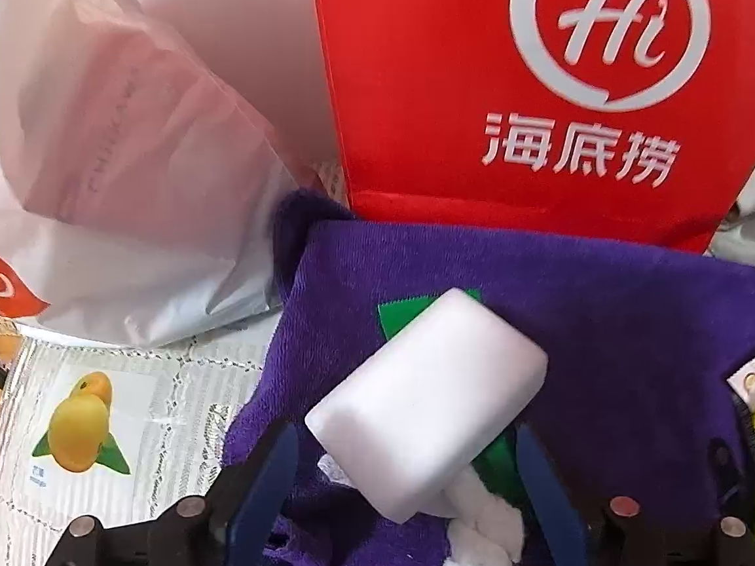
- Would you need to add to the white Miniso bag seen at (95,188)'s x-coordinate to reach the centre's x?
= yes
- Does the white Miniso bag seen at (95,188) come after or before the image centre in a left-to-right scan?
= before
